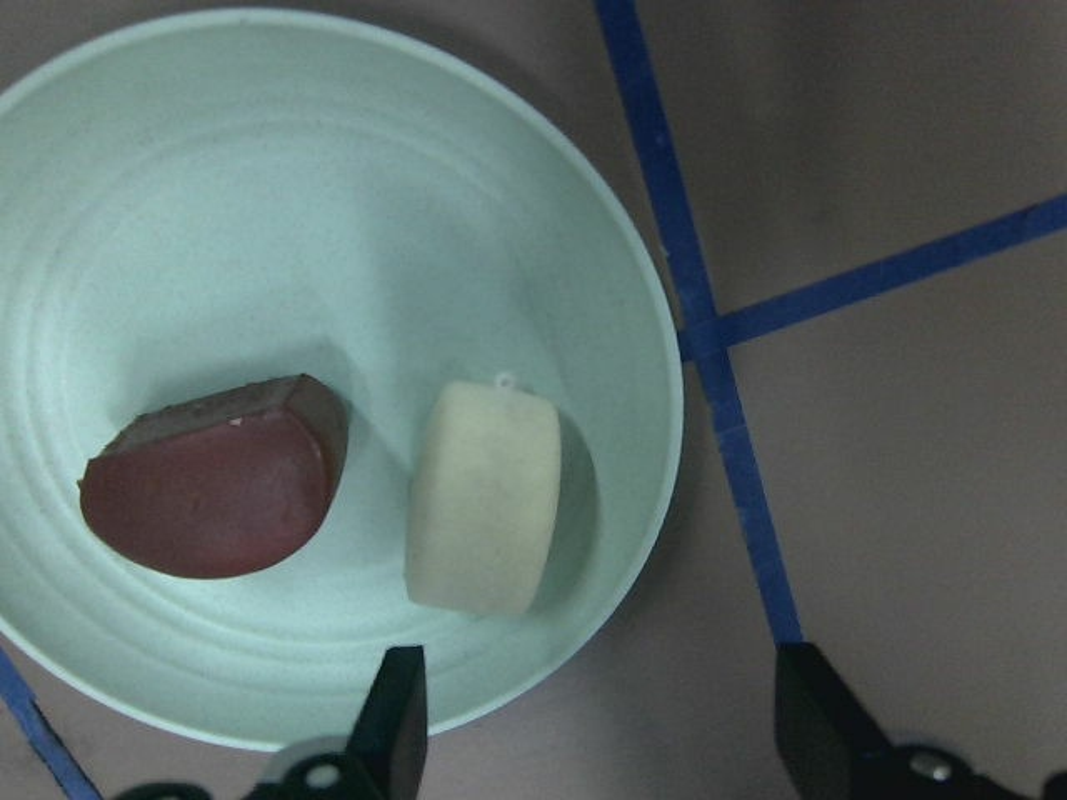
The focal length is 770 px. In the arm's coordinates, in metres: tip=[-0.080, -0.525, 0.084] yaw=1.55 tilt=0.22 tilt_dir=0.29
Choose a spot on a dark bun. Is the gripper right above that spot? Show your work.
Dark bun: at (207, 495)
Where the gripper would land: (562, 518)
Error right in the image ≈ -0.089 m
Error up in the image ≈ 0.027 m
Image right, in the arm's axes = (cos(yaw), sin(yaw)) = (cos(1.55), sin(1.55)) = (0.021, 1.000)
Image up, in the arm's axes = (-sin(yaw), cos(yaw)) = (-1.000, 0.021)
Move = error right × image right + error up × image up = -0.089 × (0.021, 1.000) + 0.027 × (-1.000, 0.021) = (-0.029, -0.088) m
New position = tip + move = (-0.080, -0.525) + (-0.029, -0.088) = (-0.109, -0.613) m
Distance to move = √((-0.029)² + (-0.088)²) = 0.093 m
Lined up (within 0.02 m)? 0.093 ≥ 0.02, so no
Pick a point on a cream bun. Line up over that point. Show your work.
Cream bun: at (489, 495)
Where the gripper would land: (562, 518)
Error right in the image ≈ -0.021 m
Error up in the image ≈ 0.016 m
Image right, in the arm's axes = (cos(yaw), sin(yaw)) = (cos(1.55), sin(1.55)) = (0.021, 1.000)
Image up, in the arm's axes = (-sin(yaw), cos(yaw)) = (-1.000, 0.021)
Move = error right × image right + error up × image up = -0.021 × (0.021, 1.000) + 0.016 × (-1.000, 0.021) = (-0.016, -0.021) m
New position = tip + move = (-0.080, -0.525) + (-0.016, -0.021) = (-0.096, -0.546) m
Distance to move = √((-0.016)² + (-0.021)²) = 0.026 m
Lined up to begin with (within 0.02 m)? 0.026 ≥ 0.02, so no
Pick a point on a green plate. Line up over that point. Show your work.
Green plate: at (334, 149)
Where the gripper would land: (562, 518)
Error right in the image ≈ -0.058 m
Error up in the image ≈ 0.106 m
Image right, in the arm's axes = (cos(yaw), sin(yaw)) = (cos(1.55), sin(1.55)) = (0.021, 1.000)
Image up, in the arm's axes = (-sin(yaw), cos(yaw)) = (-1.000, 0.021)
Move = error right × image right + error up × image up = -0.058 × (0.021, 1.000) + 0.106 × (-1.000, 0.021) = (-0.107, -0.056) m
New position = tip + move = (-0.080, -0.525) + (-0.107, -0.056) = (-0.187, -0.581) m
Distance to move = √((-0.107)² + (-0.056)²) = 0.121 m
Lined up to begin with (within 0.02 m)? 0.121 ≥ 0.02, so no
